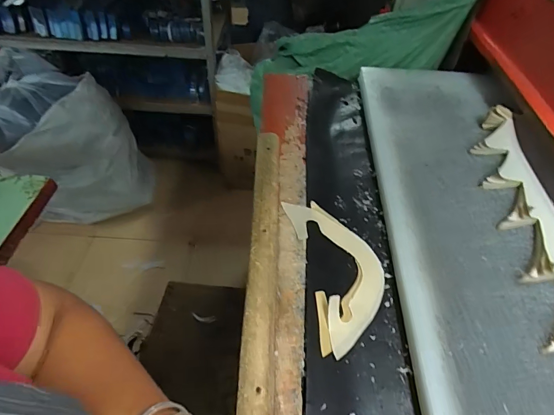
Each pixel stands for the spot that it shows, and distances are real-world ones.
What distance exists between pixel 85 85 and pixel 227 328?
118.7 cm

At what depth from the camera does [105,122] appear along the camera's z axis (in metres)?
1.67

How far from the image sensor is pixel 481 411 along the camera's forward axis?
419mm

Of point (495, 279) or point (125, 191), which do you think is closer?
point (495, 279)

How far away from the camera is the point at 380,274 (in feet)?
1.91

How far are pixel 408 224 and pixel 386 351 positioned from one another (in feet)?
0.70

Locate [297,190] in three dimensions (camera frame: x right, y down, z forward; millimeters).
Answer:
(37, -29, 683)

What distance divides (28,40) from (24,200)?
2.685ft

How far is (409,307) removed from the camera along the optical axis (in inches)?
20.52

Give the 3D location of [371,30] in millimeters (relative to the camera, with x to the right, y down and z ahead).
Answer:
(252, -466, 1018)

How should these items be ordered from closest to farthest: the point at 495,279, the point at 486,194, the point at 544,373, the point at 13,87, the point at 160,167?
the point at 544,373 → the point at 495,279 → the point at 486,194 → the point at 13,87 → the point at 160,167

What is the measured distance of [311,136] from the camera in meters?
0.81

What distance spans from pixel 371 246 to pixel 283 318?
201 mm

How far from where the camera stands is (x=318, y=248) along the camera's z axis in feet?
1.96

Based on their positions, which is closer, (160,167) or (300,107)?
(300,107)

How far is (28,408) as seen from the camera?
0.20 meters

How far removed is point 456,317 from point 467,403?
11.1 centimetres

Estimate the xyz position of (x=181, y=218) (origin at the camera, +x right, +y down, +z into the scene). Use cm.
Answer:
(-46.7, 5.8, 188.3)

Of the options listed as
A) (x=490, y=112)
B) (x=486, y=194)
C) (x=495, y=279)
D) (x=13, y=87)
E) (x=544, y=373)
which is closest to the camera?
(x=544, y=373)

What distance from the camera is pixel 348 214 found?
0.67 metres

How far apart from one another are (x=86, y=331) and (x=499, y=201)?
2.117 feet

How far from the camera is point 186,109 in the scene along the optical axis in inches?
71.77

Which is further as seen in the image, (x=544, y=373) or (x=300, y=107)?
(x=300, y=107)
